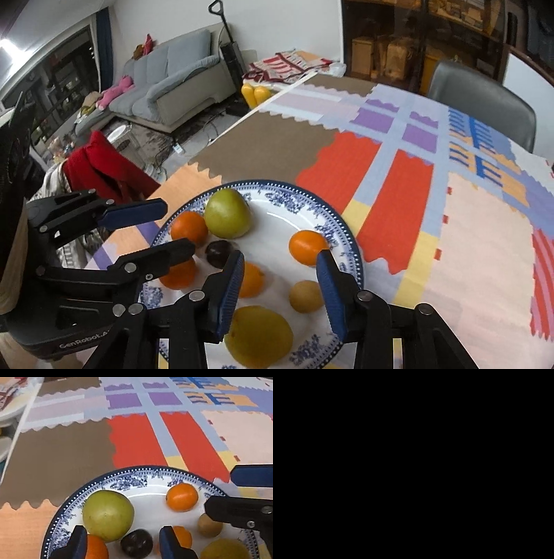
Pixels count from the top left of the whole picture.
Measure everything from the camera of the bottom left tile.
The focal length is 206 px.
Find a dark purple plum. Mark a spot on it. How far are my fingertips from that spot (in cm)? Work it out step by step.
Where the fingertips would meet: pixel (122, 532), depth ≈ 13.1 cm
Dark purple plum: pixel (136, 543), depth ≈ 17.5 cm
Ahead = object depth − fingertip depth = 17.5 − 13.1 = 4.4 cm
Right of the fingertips ≈ 1.2 cm
Down from the fingertips ≈ 2.2 cm
Total distance = √(ahead² + right² + down²) = √(4.4² + 1.2² + 2.2²) = 5.1 cm
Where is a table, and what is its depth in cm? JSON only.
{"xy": [58, 456], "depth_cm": 29.2}
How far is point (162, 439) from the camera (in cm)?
31.0
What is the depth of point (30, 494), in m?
0.24
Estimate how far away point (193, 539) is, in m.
0.20
